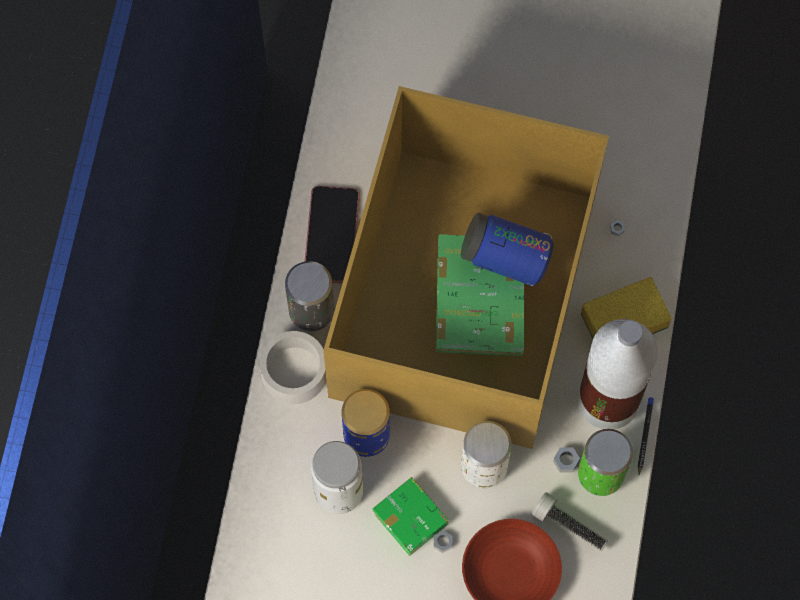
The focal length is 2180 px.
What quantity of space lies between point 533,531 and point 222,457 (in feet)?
3.272

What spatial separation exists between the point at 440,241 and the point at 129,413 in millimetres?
559

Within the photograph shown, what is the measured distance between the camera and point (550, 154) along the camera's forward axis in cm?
310.2

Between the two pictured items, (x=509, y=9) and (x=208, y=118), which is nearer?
(x=509, y=9)

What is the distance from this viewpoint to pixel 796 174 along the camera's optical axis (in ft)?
13.341

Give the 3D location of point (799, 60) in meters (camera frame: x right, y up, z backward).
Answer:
(0.760, 0.456, -4.143)

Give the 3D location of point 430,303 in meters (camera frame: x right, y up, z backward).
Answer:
(0.044, -0.005, -3.156)

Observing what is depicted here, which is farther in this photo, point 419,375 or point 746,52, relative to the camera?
point 746,52

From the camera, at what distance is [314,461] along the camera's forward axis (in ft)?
9.588

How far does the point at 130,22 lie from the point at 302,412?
64.0cm

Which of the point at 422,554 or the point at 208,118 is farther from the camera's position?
the point at 208,118

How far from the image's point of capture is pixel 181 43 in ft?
10.415

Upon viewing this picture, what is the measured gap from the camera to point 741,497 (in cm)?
386.2

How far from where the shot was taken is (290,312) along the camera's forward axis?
3.111 meters

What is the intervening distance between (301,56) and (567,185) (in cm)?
108.8

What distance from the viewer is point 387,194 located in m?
3.180

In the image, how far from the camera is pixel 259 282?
399.4 cm
